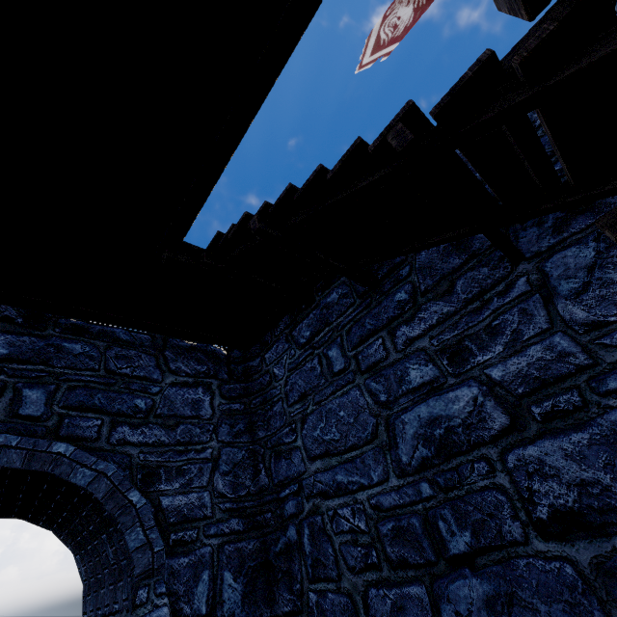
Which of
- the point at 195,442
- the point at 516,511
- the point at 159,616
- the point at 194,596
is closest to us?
the point at 516,511

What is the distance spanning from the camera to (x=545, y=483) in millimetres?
2145

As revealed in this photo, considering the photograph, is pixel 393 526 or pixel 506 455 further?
pixel 393 526

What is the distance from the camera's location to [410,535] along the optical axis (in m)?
2.74

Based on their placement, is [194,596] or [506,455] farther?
[194,596]

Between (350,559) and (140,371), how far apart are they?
3.48 metres

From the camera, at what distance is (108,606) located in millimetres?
3383

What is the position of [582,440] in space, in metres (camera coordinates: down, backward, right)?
(0.88, -2.06, 1.83)

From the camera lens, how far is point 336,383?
386cm

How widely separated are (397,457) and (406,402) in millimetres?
530

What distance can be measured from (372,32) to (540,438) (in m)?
8.53

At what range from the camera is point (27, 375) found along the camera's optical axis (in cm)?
352

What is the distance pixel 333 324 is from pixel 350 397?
3.31 feet

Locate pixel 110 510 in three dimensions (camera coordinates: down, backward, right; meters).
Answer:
(2.10, -3.21, -2.06)

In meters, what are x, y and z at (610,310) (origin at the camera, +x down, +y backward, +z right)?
(0.02, -2.11, 2.07)

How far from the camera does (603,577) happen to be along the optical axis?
1841 millimetres

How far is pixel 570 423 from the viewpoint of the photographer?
83.7 inches

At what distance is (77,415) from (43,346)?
0.99 m

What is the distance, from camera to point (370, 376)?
3496 mm

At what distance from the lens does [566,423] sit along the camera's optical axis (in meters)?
2.14

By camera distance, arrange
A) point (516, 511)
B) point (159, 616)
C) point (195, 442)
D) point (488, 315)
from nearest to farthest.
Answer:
1. point (516, 511)
2. point (488, 315)
3. point (159, 616)
4. point (195, 442)

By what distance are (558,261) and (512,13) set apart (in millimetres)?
2066

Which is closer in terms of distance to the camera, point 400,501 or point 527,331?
point 527,331
